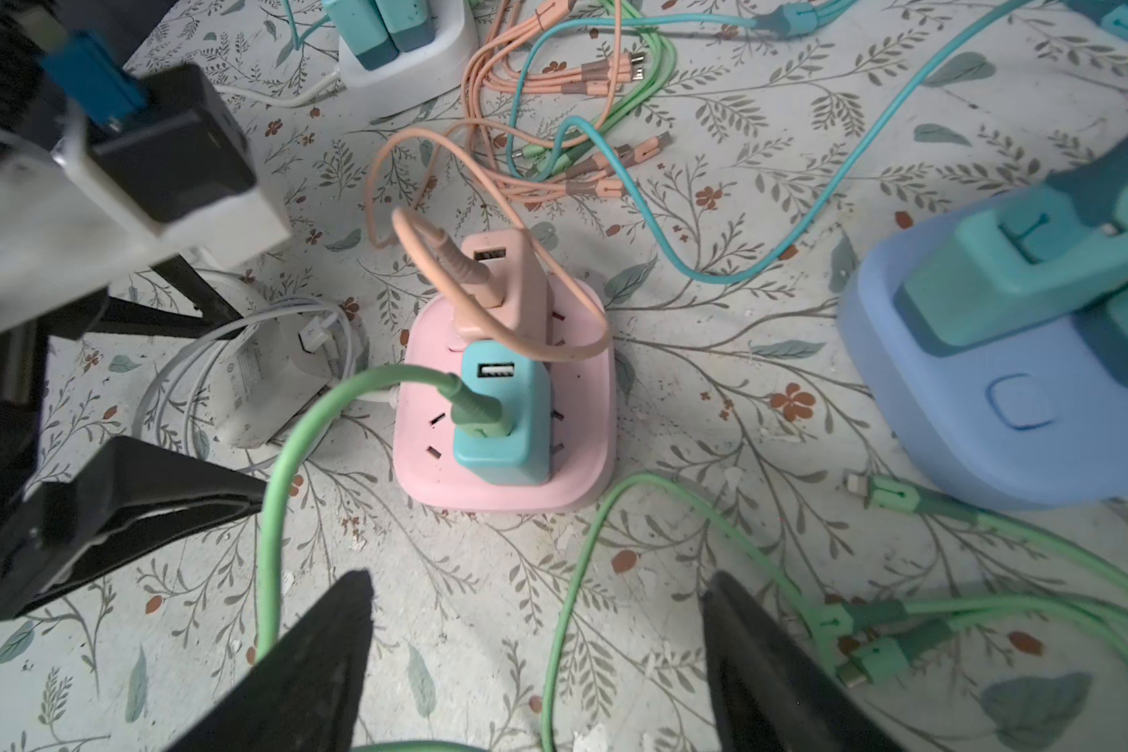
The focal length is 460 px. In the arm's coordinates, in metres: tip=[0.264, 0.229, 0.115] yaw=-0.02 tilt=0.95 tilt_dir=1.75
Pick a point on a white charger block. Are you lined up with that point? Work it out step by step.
White charger block: at (387, 90)
Where the gripper would land if lowered vertically: (601, 584)
Offset right in the image ~ -0.123 m
Offset up in the image ~ 0.286 m
Image right, in the arm's axes = (cos(yaw), sin(yaw)) = (cos(-0.02), sin(-0.02)) = (1.000, -0.020)
Image up, in the arm's axes = (-sin(yaw), cos(yaw)) = (0.020, 1.000)
Move = offset right * image right + offset up * image up = -0.123 * (1.000, -0.020) + 0.286 * (0.020, 1.000) = (-0.117, 0.288) m
Goal = tip + move = (0.264, 0.229) + (-0.117, 0.288) = (0.147, 0.517) m
Distance to move = sqrt((-0.117)**2 + 0.288**2) = 0.311 m
Lined up (within 0.02 m)? 0.311 >= 0.02, so no
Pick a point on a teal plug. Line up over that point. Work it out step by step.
Teal plug: at (508, 458)
Where the gripper would land if lowered vertically: (601, 584)
Offset right in the image ~ -0.015 m
Offset up in the image ~ 0.034 m
Image right, in the arm's axes = (cos(yaw), sin(yaw)) = (cos(-0.02), sin(-0.02)) = (1.000, -0.020)
Image up, in the arm's axes = (-sin(yaw), cos(yaw)) = (0.020, 1.000)
Move = offset right * image right + offset up * image up = -0.015 * (1.000, -0.020) + 0.034 * (0.020, 1.000) = (-0.014, 0.034) m
Goal = tip + move = (0.264, 0.229) + (-0.014, 0.034) = (0.250, 0.263) m
Distance to move = sqrt((-0.014)**2 + 0.034**2) = 0.037 m
Lined up before the move (within 0.02 m)? 0.037 >= 0.02, so no
